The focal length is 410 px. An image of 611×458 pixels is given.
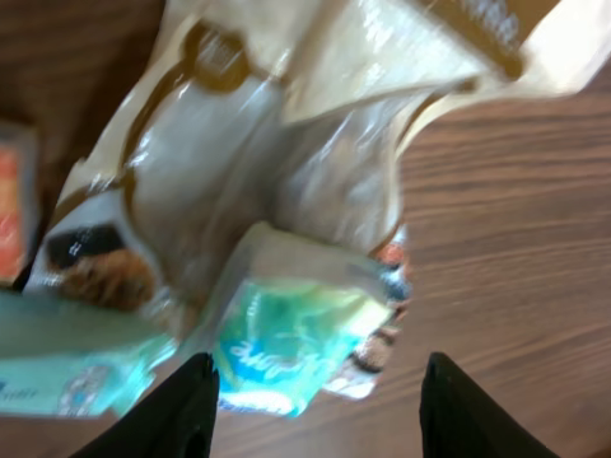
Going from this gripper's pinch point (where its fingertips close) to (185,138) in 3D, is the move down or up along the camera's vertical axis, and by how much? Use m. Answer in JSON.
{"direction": "up", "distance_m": 0.067}

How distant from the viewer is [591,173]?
213 millimetres

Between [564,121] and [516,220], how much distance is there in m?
0.053

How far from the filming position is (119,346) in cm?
16.1

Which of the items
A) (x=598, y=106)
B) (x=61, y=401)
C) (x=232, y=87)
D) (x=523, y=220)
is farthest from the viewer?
(x=523, y=220)

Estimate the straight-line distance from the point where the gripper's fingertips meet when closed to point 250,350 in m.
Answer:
0.046

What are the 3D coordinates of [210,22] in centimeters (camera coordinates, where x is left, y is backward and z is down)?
(3.0, -13.2, -6.6)

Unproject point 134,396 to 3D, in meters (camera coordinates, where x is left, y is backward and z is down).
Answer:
(0.076, -0.183, 0.075)

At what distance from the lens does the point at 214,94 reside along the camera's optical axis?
0.466 feet

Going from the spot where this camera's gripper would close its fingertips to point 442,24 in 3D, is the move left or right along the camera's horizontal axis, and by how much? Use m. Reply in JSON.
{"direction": "right", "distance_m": 0.040}

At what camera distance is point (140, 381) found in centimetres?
17.7

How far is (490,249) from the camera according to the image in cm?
22.4

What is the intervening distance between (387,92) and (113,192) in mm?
102

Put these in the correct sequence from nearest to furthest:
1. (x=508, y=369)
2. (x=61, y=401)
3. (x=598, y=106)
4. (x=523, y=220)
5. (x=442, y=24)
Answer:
1. (x=442, y=24)
2. (x=61, y=401)
3. (x=598, y=106)
4. (x=523, y=220)
5. (x=508, y=369)

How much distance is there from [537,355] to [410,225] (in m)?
0.164

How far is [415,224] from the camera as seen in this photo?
204 mm

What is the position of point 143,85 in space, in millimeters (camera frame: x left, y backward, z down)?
(55, -139, -49)

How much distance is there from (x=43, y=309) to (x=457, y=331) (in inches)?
8.60

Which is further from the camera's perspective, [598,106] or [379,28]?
[598,106]

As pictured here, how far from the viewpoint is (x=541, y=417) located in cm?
33.1

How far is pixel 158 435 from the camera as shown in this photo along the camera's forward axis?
0.211ft

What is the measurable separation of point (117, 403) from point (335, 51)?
16.7 centimetres

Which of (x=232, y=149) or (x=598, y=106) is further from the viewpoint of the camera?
(x=598, y=106)

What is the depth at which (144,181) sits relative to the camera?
0.153m

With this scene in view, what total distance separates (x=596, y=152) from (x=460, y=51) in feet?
0.439

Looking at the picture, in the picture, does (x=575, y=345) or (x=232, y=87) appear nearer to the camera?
(x=232, y=87)

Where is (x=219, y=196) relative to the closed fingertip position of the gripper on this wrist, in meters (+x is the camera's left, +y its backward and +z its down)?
(0.032, -0.066, -0.047)
